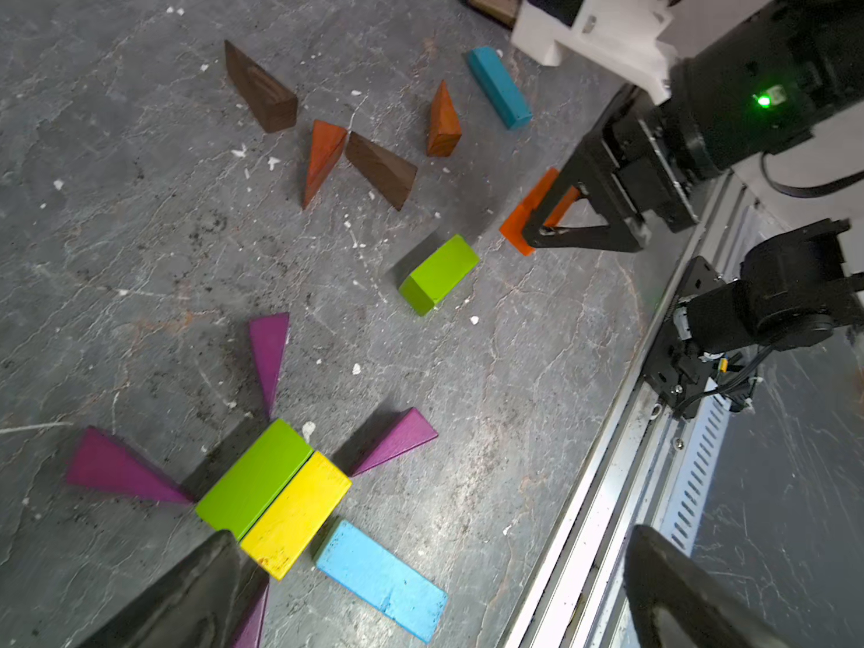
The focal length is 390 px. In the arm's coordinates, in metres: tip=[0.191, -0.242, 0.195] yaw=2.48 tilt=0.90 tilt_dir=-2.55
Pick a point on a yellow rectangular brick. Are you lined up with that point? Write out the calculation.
Yellow rectangular brick: at (297, 514)
Spot straight below the gripper: (331, 519)
Error right in the picture ≈ -0.022 m
Error up in the picture ≈ 0.004 m
Picture right, in the arm's axes = (cos(yaw), sin(yaw)) = (cos(2.48), sin(2.48)) = (-0.789, 0.614)
Picture up, in the arm's axes = (-sin(yaw), cos(yaw)) = (-0.614, -0.789)
Move = error right · picture right + error up · picture up = -0.022 · (-0.789, 0.614) + 0.004 · (-0.614, -0.789) = (0.015, -0.017) m
Target = tip + move = (0.191, -0.242) + (0.015, -0.017) = (0.206, -0.259) m
Length of the move = √(0.015² + (-0.017)²) = 0.023 m
Lined up (within 0.02 m)? 0.023 ≥ 0.02, so no
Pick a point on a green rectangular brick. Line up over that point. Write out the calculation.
Green rectangular brick: at (256, 479)
Spot straight below the gripper: (331, 519)
Error right in the picture ≈ -0.046 m
Error up in the picture ≈ 0.021 m
Picture right, in the arm's axes = (cos(yaw), sin(yaw)) = (cos(2.48), sin(2.48)) = (-0.789, 0.614)
Picture up, in the arm's axes = (-sin(yaw), cos(yaw)) = (-0.614, -0.789)
Move = error right · picture right + error up · picture up = -0.046 · (-0.789, 0.614) + 0.021 · (-0.614, -0.789) = (0.023, -0.045) m
Target = tip + move = (0.191, -0.242) + (0.023, -0.045) = (0.214, -0.287) m
Length of the move = √(0.023² + (-0.045)²) = 0.051 m
Lined up already (within 0.02 m)? 0.051 ≥ 0.02, so no
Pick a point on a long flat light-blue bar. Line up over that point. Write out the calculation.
Long flat light-blue bar: at (382, 578)
Spot straight below the gripper: (331, 519)
Error right in the picture ≈ 0.032 m
Error up in the picture ≈ -0.032 m
Picture right, in the arm's axes = (cos(yaw), sin(yaw)) = (cos(2.48), sin(2.48)) = (-0.789, 0.614)
Picture up, in the arm's axes = (-sin(yaw), cos(yaw)) = (-0.614, -0.789)
Move = error right · picture right + error up · picture up = 0.032 · (-0.789, 0.614) + (-0.032) · (-0.614, -0.789) = (-0.006, 0.045) m
Target = tip + move = (0.191, -0.242) + (-0.006, 0.045) = (0.185, -0.197) m
Length of the move = √((-0.006)² + 0.045²) = 0.045 m
Lined up already (within 0.02 m)? 0.045 ≥ 0.02, so no
